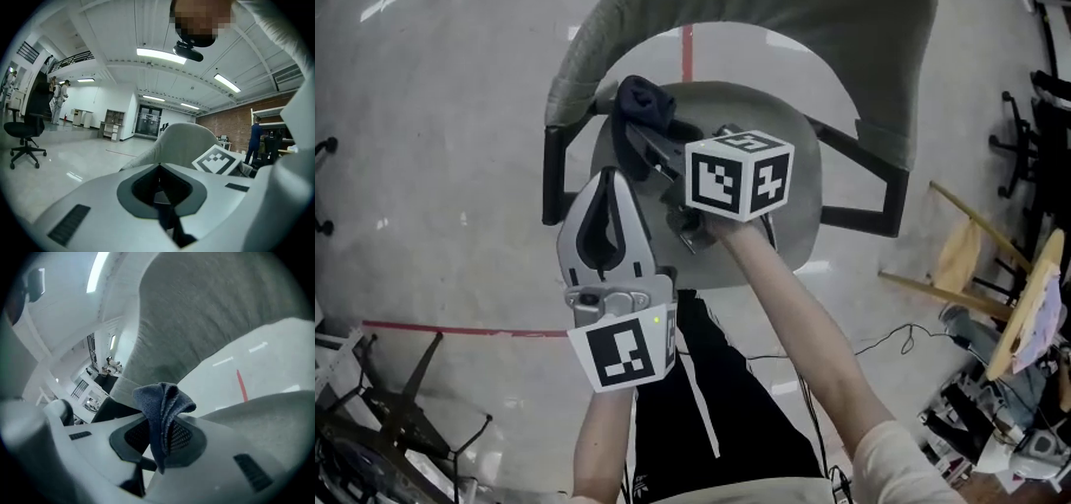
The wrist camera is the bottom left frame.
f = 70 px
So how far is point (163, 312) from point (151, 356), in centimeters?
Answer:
About 8.4 centimeters apart.
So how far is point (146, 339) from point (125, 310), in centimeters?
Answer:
About 409.0 centimeters apart.
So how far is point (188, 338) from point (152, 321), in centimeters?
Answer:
About 7.1 centimeters apart.
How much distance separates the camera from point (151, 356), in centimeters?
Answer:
Maybe 13.8 centimeters.
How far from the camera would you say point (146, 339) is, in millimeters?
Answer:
Roughly 128 millimeters.
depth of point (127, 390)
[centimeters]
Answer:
It's about 13.3 centimeters away.
